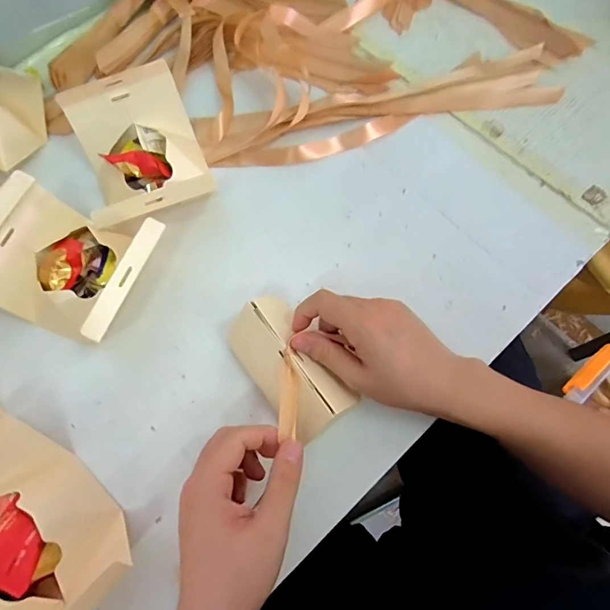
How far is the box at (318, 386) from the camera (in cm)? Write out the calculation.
Edges: (243, 306), (330, 422)
Real size ≈ 13.1 cm
Size in the image = √((330 − 243)² + (422 − 306)²) = 145 px
Focal length ≈ 420 px
Distance from the camera = focal length × real size ÷ size in the image = 420 × 13.1 ÷ 145 = 37.9 cm
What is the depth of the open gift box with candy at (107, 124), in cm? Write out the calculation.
Edges: (106, 76), (153, 212)
Real size ≈ 16.0 cm
Size in the image = √((153 − 106)² + (212 − 76)²) = 144 px
Distance from the camera = focal length × real size ÷ size in the image = 420 × 16.0 ÷ 144 = 46.7 cm
